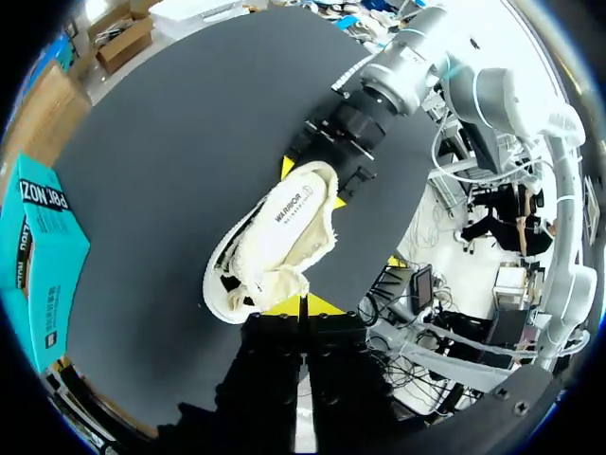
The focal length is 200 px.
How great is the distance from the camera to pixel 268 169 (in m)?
0.305

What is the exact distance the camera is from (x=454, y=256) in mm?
1658

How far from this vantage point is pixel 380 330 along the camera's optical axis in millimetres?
1008

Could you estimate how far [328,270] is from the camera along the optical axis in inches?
12.82

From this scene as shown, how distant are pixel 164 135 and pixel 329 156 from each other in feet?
0.963

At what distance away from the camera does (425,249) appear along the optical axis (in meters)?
1.475

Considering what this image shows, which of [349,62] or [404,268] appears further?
[404,268]

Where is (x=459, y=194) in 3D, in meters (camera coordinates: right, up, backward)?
(1.358, 0.244, -1.359)

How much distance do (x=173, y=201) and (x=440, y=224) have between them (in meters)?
1.990

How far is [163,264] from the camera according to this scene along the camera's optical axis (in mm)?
239

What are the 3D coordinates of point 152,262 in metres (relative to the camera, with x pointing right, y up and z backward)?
(-0.228, -0.059, -0.233)

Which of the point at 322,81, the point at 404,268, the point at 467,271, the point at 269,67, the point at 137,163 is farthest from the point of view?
the point at 467,271

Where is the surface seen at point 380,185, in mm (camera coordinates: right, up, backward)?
(151, 75, -378)

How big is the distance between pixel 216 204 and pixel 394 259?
1.252 meters

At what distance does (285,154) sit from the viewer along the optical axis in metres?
0.317

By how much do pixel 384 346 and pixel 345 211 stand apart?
1.012 meters

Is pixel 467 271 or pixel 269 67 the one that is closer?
pixel 269 67

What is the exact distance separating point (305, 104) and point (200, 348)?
0.469 m

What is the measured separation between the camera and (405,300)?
940 mm

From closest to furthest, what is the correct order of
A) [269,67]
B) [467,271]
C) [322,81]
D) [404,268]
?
[269,67]
[322,81]
[404,268]
[467,271]

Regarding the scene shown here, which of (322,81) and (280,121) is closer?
(280,121)

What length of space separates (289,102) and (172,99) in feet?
0.732

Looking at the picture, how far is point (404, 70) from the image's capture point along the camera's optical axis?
0.620 ft
